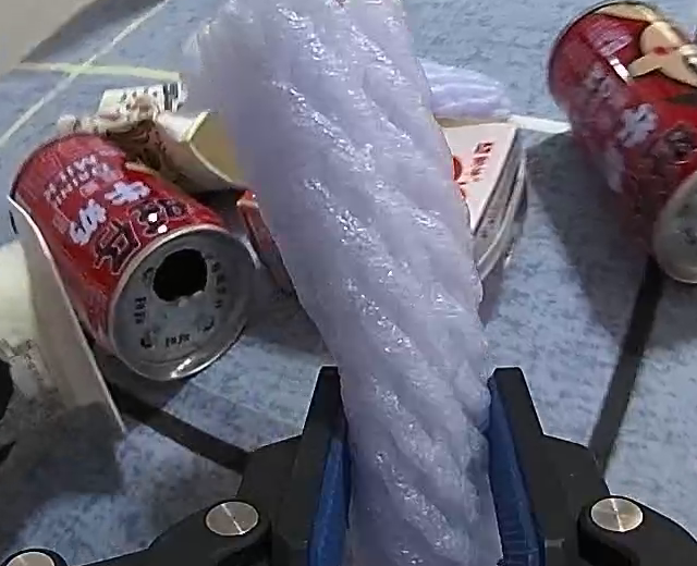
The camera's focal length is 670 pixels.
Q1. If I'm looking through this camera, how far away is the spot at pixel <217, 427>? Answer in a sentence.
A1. The camera sees the spot at pixel <217, 427> at a depth of 18.2 cm.

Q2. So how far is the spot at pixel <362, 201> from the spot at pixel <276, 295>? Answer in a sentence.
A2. The real-world distance between the spot at pixel <362, 201> and the spot at pixel <276, 295> is approximately 12.1 cm.

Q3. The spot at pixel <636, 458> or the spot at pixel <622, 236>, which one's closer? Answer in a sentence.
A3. Of the spot at pixel <622, 236> and the spot at pixel <636, 458>, the lower depth value goes to the spot at pixel <636, 458>.

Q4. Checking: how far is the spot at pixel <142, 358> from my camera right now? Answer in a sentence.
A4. Seen from the camera, the spot at pixel <142, 358> lies at a depth of 18.2 cm.

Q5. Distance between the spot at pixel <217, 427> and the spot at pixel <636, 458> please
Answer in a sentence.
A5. The vector from the spot at pixel <217, 427> to the spot at pixel <636, 458> has a length of 11.0 cm.

